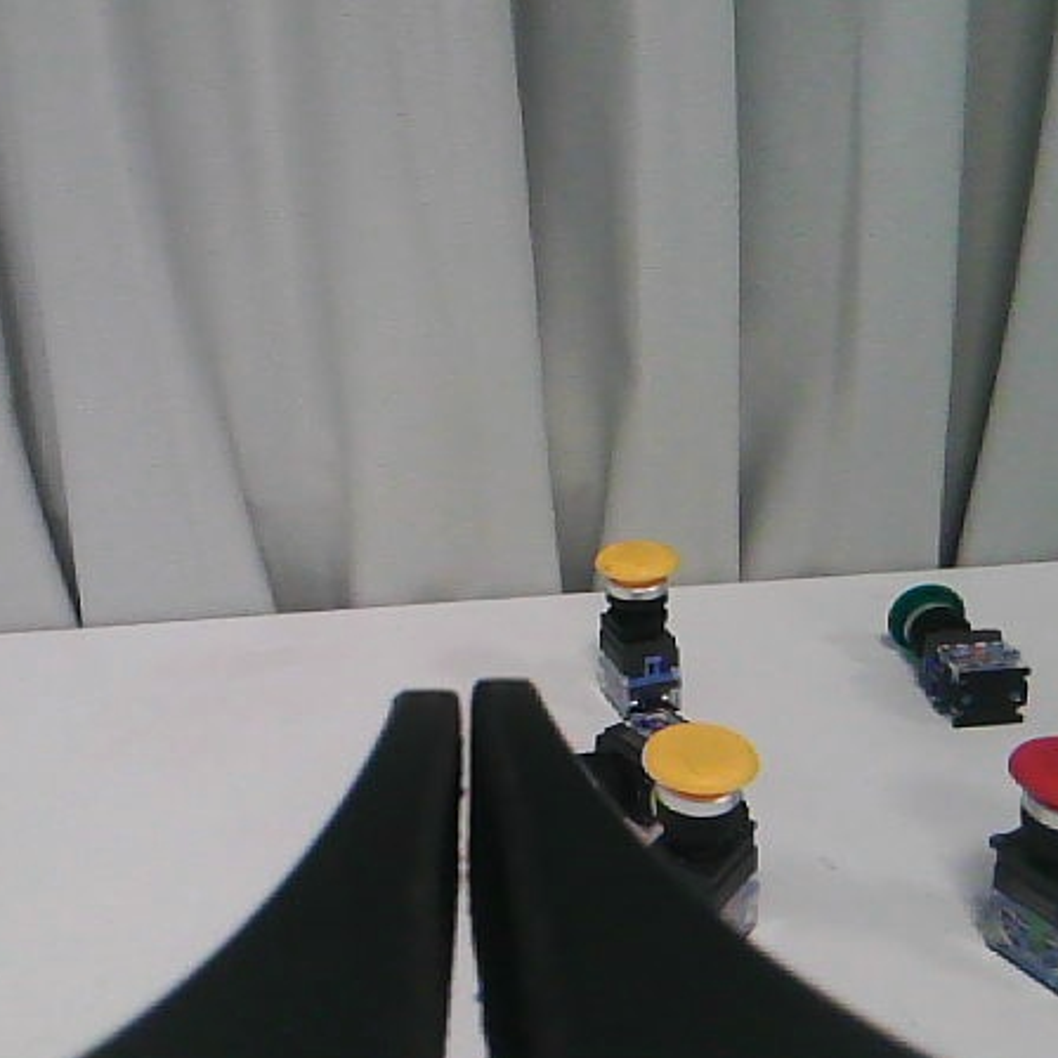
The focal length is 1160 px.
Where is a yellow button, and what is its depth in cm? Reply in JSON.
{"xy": [697, 761], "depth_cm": 38.5}
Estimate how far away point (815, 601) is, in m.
0.653
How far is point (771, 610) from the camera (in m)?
0.649
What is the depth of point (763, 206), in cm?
61.5
